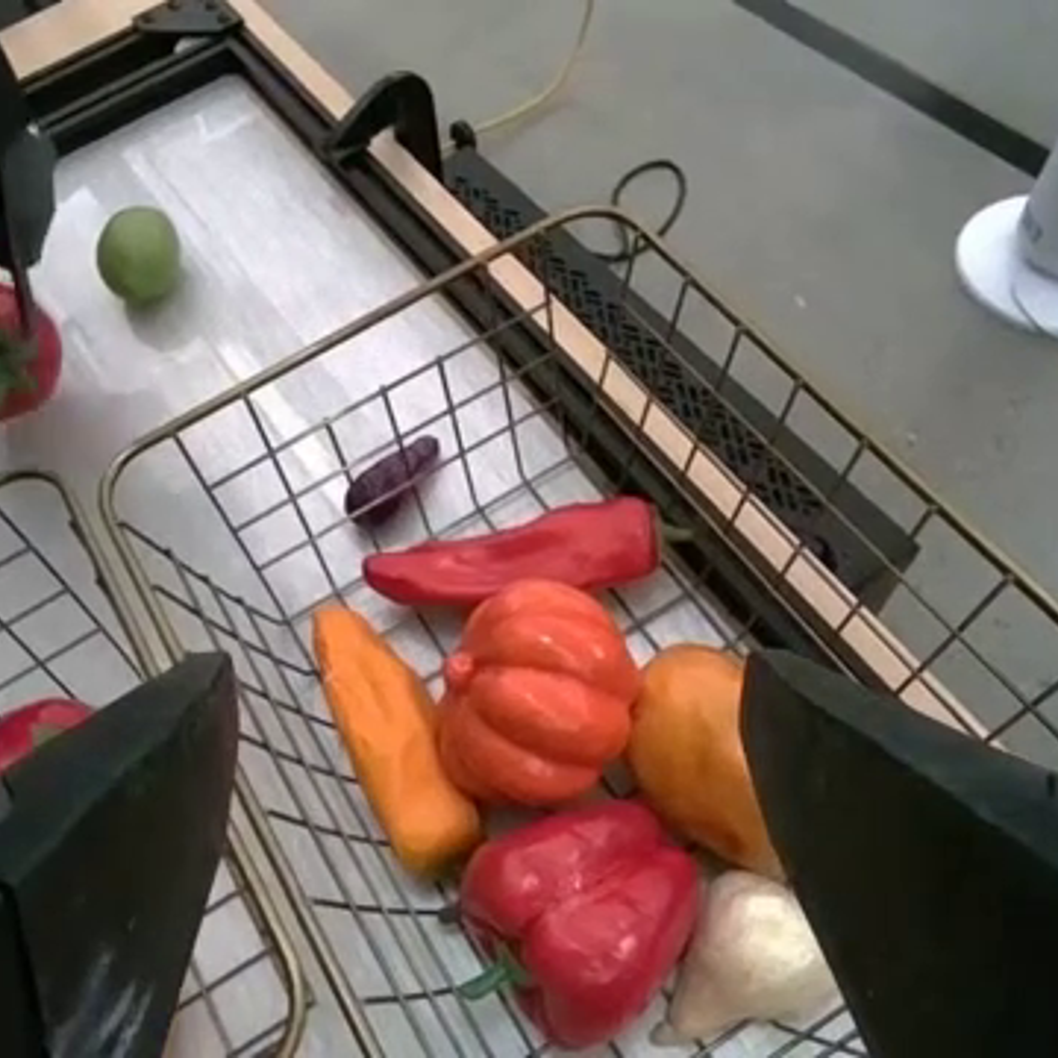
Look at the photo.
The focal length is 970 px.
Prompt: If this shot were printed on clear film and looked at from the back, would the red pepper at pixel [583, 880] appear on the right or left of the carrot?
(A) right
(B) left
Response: (B) left

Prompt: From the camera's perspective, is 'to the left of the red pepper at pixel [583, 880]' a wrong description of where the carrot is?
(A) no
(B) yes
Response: (A) no

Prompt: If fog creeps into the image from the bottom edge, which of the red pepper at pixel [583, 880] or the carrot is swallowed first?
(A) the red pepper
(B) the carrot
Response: (A) the red pepper

